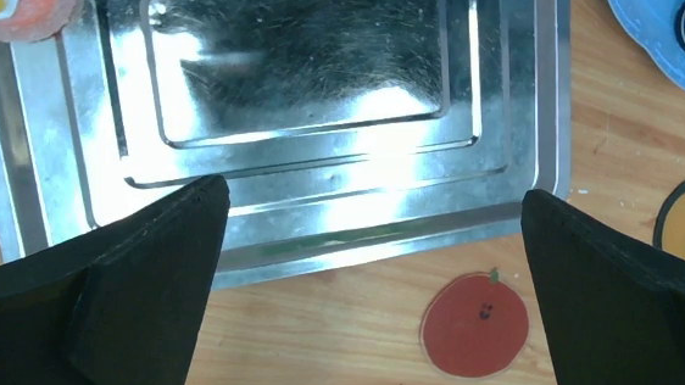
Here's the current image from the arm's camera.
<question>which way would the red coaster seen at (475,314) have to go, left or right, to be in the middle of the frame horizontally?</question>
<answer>left</answer>
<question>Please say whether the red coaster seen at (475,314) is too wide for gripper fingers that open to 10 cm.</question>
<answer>no</answer>
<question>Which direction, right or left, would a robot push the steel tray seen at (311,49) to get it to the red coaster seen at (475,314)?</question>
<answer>right</answer>
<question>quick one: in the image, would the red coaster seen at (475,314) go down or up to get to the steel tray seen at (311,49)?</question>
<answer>up</answer>
